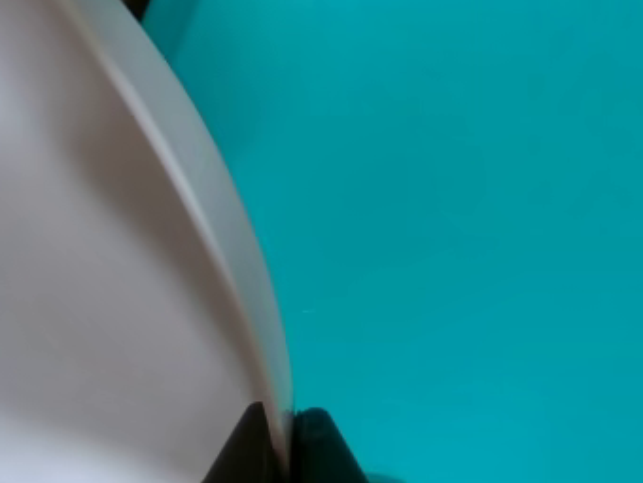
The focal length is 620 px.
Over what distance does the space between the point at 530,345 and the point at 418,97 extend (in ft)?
0.456

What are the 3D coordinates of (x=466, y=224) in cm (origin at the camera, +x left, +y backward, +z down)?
(-5.6, -24.4, -0.7)

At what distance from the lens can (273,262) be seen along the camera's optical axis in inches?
8.98

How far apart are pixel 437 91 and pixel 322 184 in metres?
0.051

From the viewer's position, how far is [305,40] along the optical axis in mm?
190

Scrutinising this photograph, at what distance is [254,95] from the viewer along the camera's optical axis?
0.195 meters

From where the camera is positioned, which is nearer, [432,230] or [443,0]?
[443,0]

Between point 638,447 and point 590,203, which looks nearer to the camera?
point 590,203

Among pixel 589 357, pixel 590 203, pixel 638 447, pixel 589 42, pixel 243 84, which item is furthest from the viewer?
pixel 638 447

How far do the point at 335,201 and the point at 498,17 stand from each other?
8.2 cm

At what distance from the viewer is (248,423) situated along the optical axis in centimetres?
8.4

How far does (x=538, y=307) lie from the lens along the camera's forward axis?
0.278 metres

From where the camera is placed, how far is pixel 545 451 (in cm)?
33.3

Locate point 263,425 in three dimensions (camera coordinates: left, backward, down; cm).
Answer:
(0.8, -8.3, 2.5)

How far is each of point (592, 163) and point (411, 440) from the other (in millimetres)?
151

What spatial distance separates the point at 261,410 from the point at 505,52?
0.550ft

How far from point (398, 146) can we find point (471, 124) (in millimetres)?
28

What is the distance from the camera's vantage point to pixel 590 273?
276 millimetres

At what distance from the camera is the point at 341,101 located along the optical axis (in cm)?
20.4

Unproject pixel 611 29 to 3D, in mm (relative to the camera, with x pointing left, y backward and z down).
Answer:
(-102, -218, -75)

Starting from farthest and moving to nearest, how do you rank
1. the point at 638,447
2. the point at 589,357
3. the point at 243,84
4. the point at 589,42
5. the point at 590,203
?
1. the point at 638,447
2. the point at 589,357
3. the point at 590,203
4. the point at 589,42
5. the point at 243,84

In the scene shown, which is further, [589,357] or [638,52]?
[589,357]

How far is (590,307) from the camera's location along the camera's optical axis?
0.287 metres
